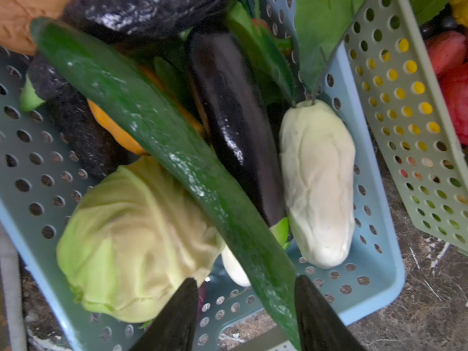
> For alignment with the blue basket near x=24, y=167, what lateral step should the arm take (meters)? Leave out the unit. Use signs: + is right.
-0.136
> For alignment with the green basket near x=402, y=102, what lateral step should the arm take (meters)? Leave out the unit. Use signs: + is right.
+0.126
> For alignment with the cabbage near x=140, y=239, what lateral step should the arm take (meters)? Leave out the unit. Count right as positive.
-0.052
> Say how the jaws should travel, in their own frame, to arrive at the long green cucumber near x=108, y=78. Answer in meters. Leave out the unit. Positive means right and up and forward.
-0.062, +0.084, +0.039
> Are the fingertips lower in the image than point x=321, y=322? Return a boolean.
false
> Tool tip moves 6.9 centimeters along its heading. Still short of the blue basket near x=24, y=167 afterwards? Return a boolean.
false
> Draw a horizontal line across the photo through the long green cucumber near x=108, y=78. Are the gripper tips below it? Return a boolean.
true
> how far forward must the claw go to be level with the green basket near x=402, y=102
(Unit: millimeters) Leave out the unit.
101
